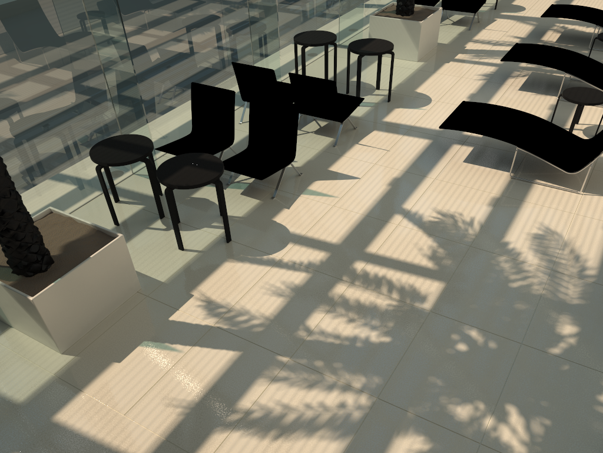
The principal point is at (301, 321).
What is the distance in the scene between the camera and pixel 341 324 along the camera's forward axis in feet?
15.3

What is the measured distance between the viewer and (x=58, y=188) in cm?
585

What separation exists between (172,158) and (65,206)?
5.25ft

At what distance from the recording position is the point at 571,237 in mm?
5450

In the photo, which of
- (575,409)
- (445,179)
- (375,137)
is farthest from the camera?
(375,137)

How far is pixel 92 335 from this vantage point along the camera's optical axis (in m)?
4.65

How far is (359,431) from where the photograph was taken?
3843mm

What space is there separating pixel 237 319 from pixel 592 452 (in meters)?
3.03

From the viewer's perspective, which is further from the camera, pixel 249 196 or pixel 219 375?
pixel 249 196

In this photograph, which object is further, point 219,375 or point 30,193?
point 30,193

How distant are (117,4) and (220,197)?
7.17 ft

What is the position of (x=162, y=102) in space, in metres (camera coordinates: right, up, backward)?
(-1.82, 2.88, -6.74)

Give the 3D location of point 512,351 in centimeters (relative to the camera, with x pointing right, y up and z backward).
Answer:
(179, -25, -435)

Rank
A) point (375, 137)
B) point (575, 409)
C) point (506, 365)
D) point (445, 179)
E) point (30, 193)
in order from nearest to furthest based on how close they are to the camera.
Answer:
1. point (575, 409)
2. point (506, 365)
3. point (30, 193)
4. point (445, 179)
5. point (375, 137)

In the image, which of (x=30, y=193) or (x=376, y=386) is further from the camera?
(x=30, y=193)

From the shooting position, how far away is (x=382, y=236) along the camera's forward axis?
5.58m

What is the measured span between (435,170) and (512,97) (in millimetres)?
2718

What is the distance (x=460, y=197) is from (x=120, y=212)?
4.03 metres

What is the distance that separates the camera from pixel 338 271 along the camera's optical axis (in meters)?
5.18

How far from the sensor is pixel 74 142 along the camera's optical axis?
5.83 m

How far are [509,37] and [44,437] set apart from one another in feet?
35.5

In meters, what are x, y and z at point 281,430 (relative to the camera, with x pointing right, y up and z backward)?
(-0.15, -0.82, -3.87)

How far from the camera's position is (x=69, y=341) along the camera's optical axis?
4.53 meters
